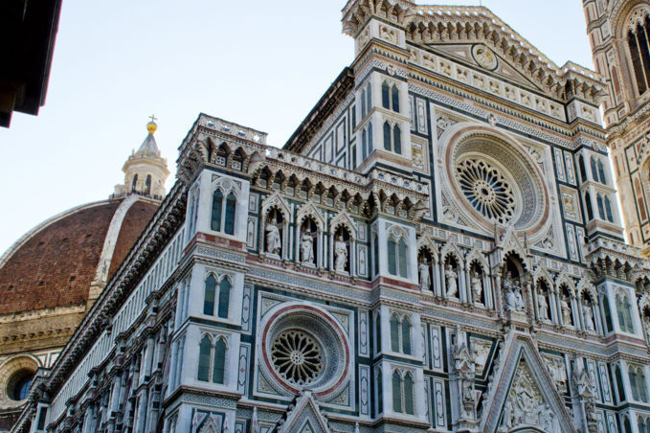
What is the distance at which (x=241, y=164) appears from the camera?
2484cm

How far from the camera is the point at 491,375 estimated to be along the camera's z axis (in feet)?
84.3

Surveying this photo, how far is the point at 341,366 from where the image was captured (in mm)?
23517

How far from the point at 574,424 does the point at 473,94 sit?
12.8 metres

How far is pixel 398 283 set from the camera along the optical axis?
82.5 feet

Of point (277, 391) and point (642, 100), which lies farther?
point (642, 100)

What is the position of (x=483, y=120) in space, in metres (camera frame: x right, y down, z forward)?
(5.98, -3.63, 31.55)

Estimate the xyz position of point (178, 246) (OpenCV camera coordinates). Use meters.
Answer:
(-4.40, 0.92, 26.11)

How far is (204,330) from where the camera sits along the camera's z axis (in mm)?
21877

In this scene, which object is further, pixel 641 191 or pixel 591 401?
pixel 641 191

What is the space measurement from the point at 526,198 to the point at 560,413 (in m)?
8.66

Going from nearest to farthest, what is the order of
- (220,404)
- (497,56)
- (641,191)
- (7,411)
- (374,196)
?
(220,404), (374,196), (497,56), (641,191), (7,411)

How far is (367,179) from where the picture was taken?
88.2 ft

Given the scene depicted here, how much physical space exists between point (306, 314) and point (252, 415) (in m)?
3.55

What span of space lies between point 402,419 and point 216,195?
8023mm

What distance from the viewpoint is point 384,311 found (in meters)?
24.4

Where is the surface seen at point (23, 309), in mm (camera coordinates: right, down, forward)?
(-21784, 6794, 63598)

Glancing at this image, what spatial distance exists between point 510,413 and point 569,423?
2256 millimetres

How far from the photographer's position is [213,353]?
853 inches

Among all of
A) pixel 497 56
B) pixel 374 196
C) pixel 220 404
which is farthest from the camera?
pixel 497 56

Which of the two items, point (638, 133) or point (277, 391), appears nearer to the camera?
point (277, 391)

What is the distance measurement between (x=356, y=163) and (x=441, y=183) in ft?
9.88

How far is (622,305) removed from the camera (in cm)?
2964
